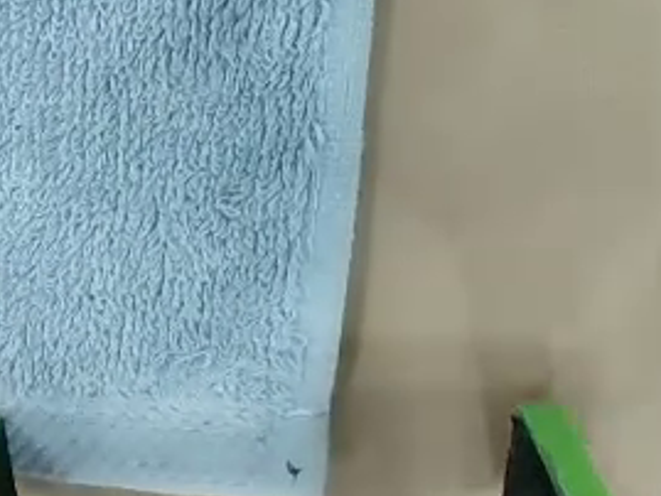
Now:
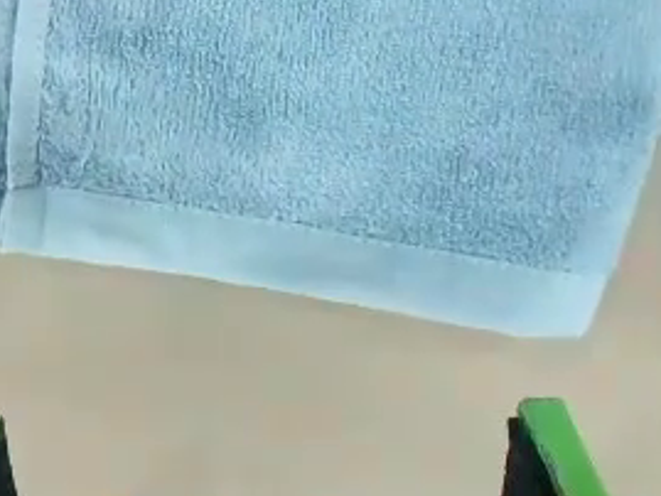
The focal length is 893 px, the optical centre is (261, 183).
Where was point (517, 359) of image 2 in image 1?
out of view
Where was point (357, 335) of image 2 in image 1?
out of view
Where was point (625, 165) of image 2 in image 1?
[258, 389]
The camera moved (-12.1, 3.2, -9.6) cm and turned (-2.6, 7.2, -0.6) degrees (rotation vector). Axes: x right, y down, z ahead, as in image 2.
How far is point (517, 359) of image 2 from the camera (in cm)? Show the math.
Same point in image 1: out of view, so can't triangulate
Depth by eye ≈ 25.9 cm
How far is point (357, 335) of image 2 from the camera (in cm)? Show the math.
Same point in image 1: out of view, so can't triangulate
Depth by eye ≈ 24.8 cm
